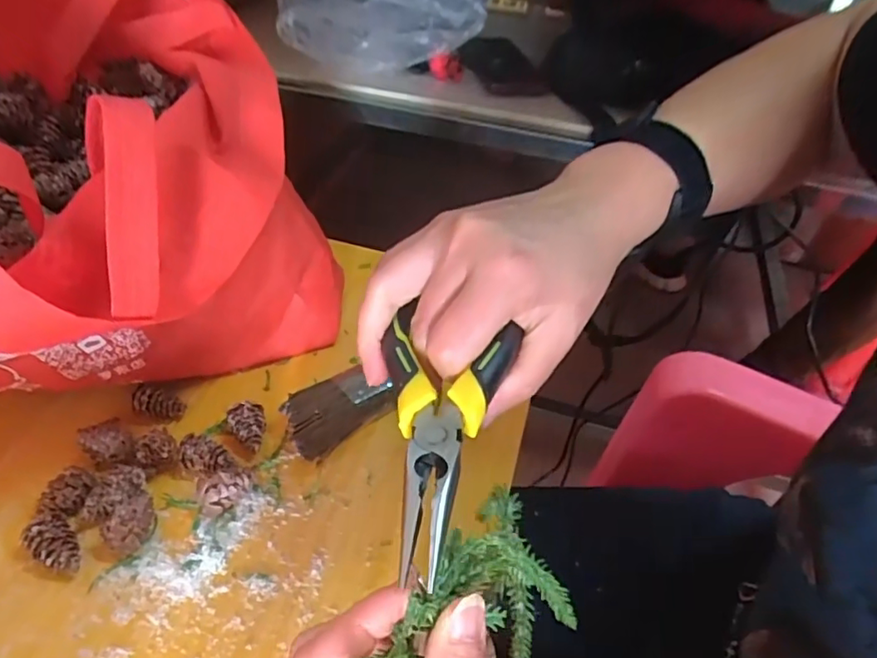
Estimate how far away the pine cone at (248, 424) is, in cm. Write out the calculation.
Edges: (249, 400), (249, 451)
Physical size: about 3.2 cm
Size in pixels = 451 - 400 = 51 px
Focal length: about 590 px
Depth = focal length * physical size / size in pixels = 590 * 3.2 / 51 = 37.0 cm
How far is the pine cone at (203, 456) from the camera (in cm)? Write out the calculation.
Edges: (179, 459), (233, 459)
Physical size: about 3.3 cm
Size in pixels = 233 - 179 = 54 px
Depth = focal length * physical size / size in pixels = 590 * 3.3 / 54 = 36.1 cm
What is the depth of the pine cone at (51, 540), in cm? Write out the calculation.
Edges: (54, 513), (54, 573)
Physical size: about 3.2 cm
Size in pixels = 573 - 513 = 60 px
Depth = focal length * physical size / size in pixels = 590 * 3.2 / 60 = 31.5 cm
